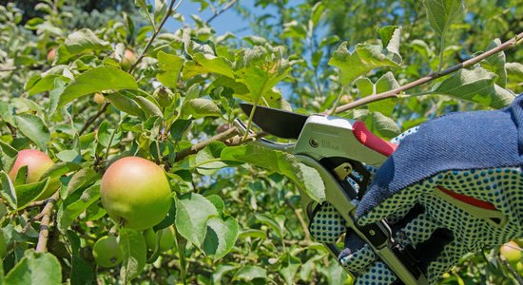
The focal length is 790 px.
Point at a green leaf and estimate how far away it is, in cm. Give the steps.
Location: (279, 166)
Opposite edges: (227, 147), (324, 187)
Size in the image = √((324 - 227)² + (187 - 147)²) = 105 px
True size ≈ 8.0 cm
Distance = focal length · true size / size in the image = 790 · 8.0 / 105 = 60.2 cm
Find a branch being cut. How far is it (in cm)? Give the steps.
Location: (220, 137)
Opposite edges: (176, 153), (264, 132)
Size in the image = √((264 - 176)² + (153 - 132)²) = 90 px
True size ≈ 8.2 cm
Distance = focal length · true size / size in the image = 790 · 8.2 / 90 = 72.0 cm
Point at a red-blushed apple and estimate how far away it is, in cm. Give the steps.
Location: (135, 193)
Opposite edges: (113, 163), (158, 222)
Size in the image = √((158 - 113)² + (222 - 163)²) = 74 px
True size ≈ 5.8 cm
Distance = focal length · true size / size in the image = 790 · 5.8 / 74 = 61.9 cm
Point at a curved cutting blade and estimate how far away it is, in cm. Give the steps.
Location: (276, 121)
Opposite edges: (240, 106), (301, 128)
Size in the image = √((301 - 240)² + (128 - 106)²) = 65 px
True size ≈ 5.7 cm
Distance = focal length · true size / size in the image = 790 · 5.7 / 65 = 69.3 cm
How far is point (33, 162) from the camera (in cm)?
73.9
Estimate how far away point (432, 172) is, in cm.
59.5
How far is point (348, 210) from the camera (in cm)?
66.6
